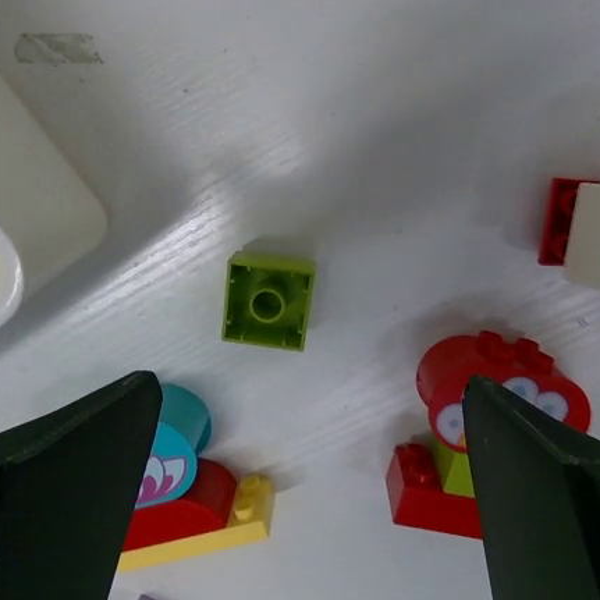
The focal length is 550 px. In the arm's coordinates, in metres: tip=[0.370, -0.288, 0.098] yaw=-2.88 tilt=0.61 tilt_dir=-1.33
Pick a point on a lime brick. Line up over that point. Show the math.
Lime brick: pixel (267, 300)
Going straight down, the gripper lands at: (307, 328)
Offset right in the picture ≈ -0.015 m
Offset up in the picture ≈ 0.010 m
Picture right, in the arm's axes = (cos(yaw), sin(yaw)) = (cos(-2.88), sin(-2.88)) = (-0.966, -0.259)
Picture up, in the arm's axes = (-sin(yaw), cos(yaw)) = (0.259, -0.966)
Move = offset right * picture right + offset up * picture up = -0.015 * (-0.966, -0.259) + 0.010 * (0.259, -0.966) = (0.017, -0.006) m
Target = tip + move = (0.370, -0.288) + (0.017, -0.006) = (0.387, -0.294) m
Distance to move = sqrt(0.017^2 + (-0.006)^2) = 0.018 m
Lined up before the move (within 0.02 m)? 0.018 < 0.02, so yes
